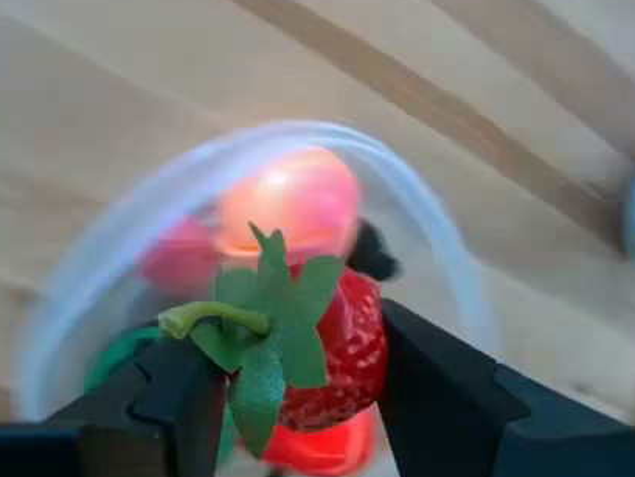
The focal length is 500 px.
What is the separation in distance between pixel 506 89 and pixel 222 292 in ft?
0.687

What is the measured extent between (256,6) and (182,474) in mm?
173

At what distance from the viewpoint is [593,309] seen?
1.080 ft

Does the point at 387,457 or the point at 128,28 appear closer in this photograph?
the point at 128,28

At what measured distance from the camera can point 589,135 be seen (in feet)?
0.929

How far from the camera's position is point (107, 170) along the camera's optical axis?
7.21 inches

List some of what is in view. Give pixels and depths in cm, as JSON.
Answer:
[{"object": "strawberry", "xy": [334, 362], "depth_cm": 8.5}]

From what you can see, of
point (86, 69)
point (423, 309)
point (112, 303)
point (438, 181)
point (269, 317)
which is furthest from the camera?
point (423, 309)

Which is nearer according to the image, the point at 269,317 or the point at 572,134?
the point at 269,317

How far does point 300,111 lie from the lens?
8.24 inches

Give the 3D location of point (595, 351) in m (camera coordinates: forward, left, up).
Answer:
(0.343, -0.177, -0.073)

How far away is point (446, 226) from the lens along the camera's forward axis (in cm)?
26.2

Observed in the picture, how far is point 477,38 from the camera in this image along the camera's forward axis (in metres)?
0.236

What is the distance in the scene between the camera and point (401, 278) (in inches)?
10.26

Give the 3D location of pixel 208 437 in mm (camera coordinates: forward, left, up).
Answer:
(80, 18, -32)

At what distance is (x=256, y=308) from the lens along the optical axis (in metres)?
0.087

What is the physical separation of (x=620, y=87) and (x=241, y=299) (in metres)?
0.273

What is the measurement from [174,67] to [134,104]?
21 millimetres
